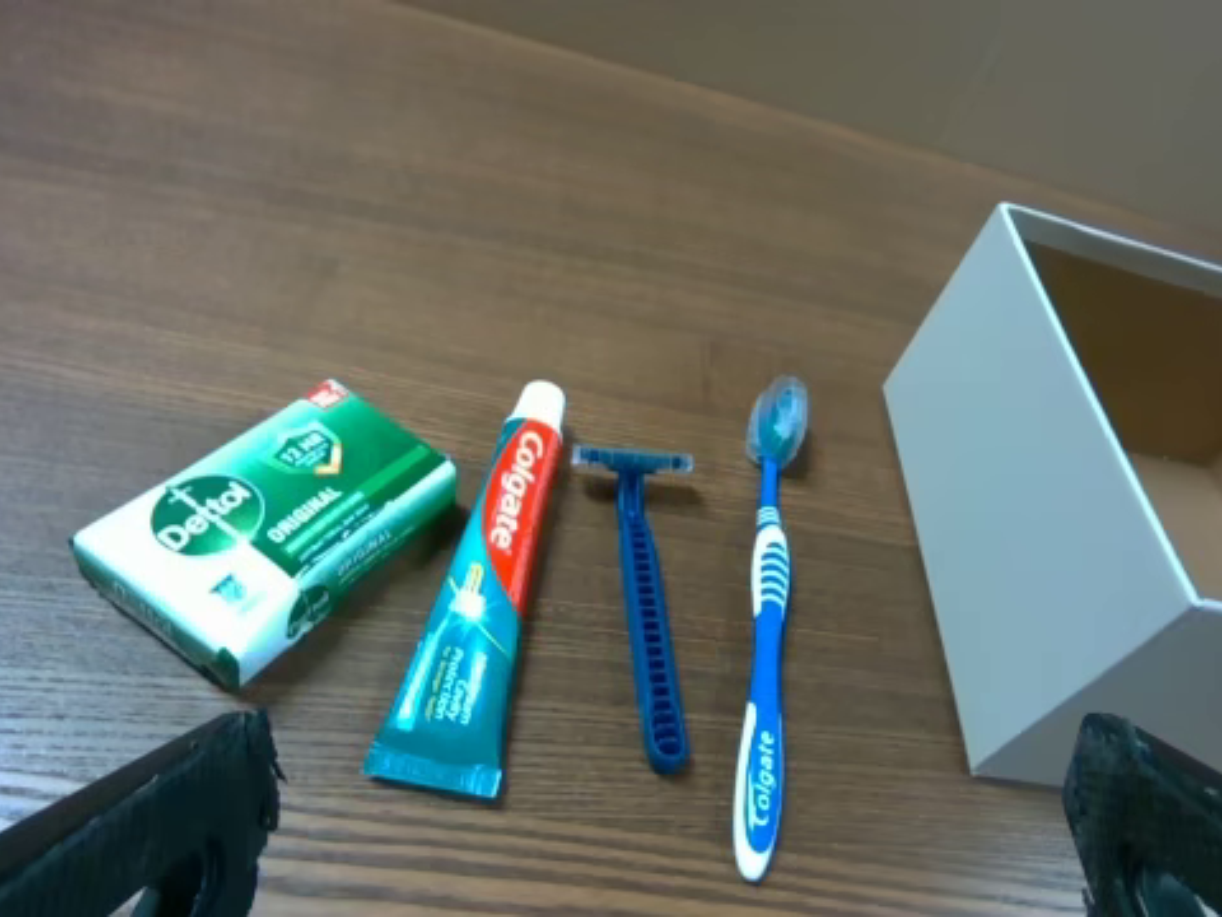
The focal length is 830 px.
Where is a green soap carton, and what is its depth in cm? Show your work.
Pixel: (230, 556)
Edge pixels: (144, 622), (387, 421)
Size in pixels = sqrt((387 - 144)^2 + (622 - 421)^2) = 315 px
Actual size: about 8.5 cm
Depth = focal length * actual size / size in pixels = 830 * 8.5 / 315 = 22.4 cm
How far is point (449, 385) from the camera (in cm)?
31.6
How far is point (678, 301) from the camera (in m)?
0.394
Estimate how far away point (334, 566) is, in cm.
22.7
